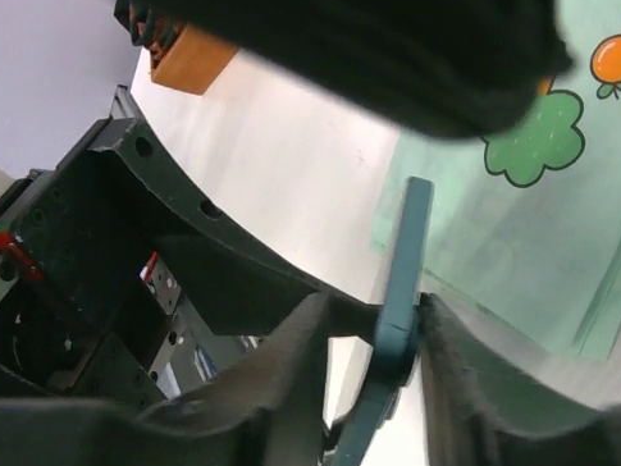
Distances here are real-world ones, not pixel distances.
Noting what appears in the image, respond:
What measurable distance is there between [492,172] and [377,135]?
3.86 inches

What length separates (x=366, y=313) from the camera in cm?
21.8

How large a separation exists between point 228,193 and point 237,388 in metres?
0.41

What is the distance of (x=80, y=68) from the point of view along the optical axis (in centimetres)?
77.4

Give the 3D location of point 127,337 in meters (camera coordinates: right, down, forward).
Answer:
(-0.073, 0.042, 0.234)

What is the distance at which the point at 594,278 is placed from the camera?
0.19 metres

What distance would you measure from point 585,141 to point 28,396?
0.20 m

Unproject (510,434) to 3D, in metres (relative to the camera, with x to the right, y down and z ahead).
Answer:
(0.017, 0.017, 0.045)

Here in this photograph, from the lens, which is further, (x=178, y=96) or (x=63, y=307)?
(x=178, y=96)

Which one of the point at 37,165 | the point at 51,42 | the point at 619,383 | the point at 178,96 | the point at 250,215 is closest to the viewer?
the point at 619,383

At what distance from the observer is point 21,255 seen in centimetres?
17.1

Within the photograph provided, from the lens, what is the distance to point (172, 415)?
68mm

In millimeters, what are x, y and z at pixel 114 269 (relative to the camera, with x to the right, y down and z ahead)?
(-67, 13, 201)

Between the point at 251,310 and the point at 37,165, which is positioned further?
the point at 37,165

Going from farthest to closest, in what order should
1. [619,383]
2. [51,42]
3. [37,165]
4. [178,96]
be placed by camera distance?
[37,165]
[51,42]
[178,96]
[619,383]

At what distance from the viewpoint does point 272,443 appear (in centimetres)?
6.4

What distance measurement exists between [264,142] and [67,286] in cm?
27.4

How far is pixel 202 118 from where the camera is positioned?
1.794 feet

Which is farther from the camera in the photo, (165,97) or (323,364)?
(165,97)

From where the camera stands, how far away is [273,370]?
9.2cm

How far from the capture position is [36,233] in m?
0.17

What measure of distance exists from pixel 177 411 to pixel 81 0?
2.542 feet

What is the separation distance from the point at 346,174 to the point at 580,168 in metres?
0.16
